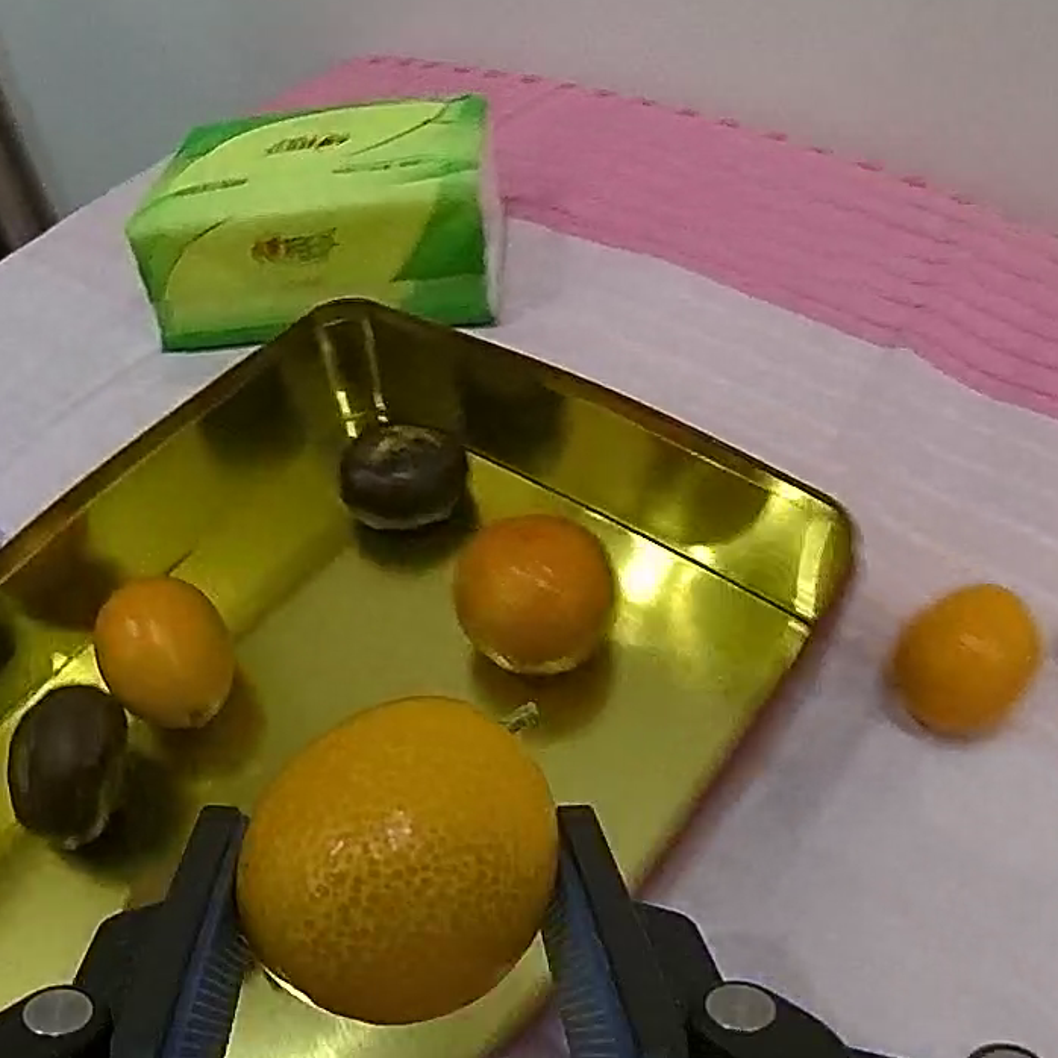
Input: Mirror this picture across its vertical midline: is the gold tray near x=720, y=476 now left or right of centre?
Output: left
Input: Stretching a string straight from the camera to each, which of the big orange near x=397, y=863 or the green tissue pack near x=319, y=241 needs more string?
Output: the green tissue pack
